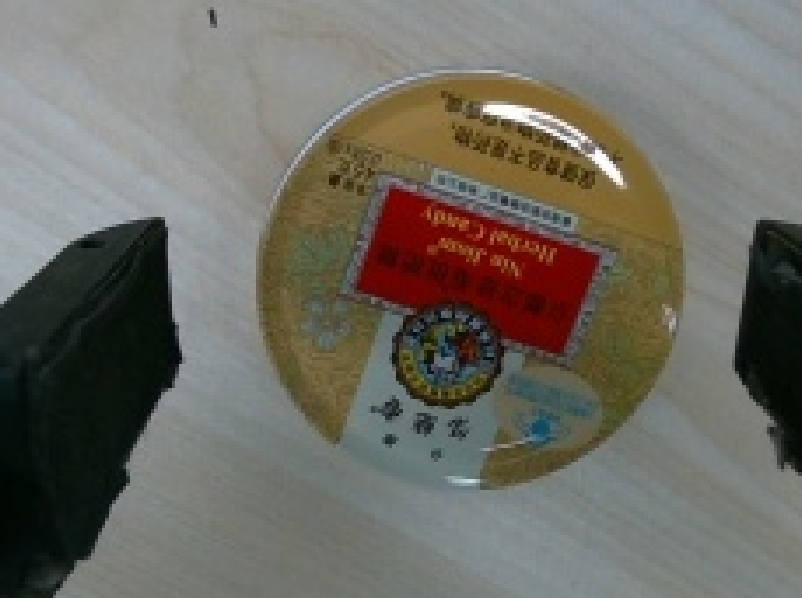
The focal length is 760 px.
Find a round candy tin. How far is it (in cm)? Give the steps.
Position in the image: (467, 281)
Endpoints: (260, 279), (681, 279)
Apparent span = 681 - 260 = 421 px
Physical span ≈ 6.8 cm
Distance from the camera = focal length * physical span / apparent span = 760 * 6.8 / 421 = 12.3 cm
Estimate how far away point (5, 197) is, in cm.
14.2
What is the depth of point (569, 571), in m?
0.158
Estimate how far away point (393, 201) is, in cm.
12.0
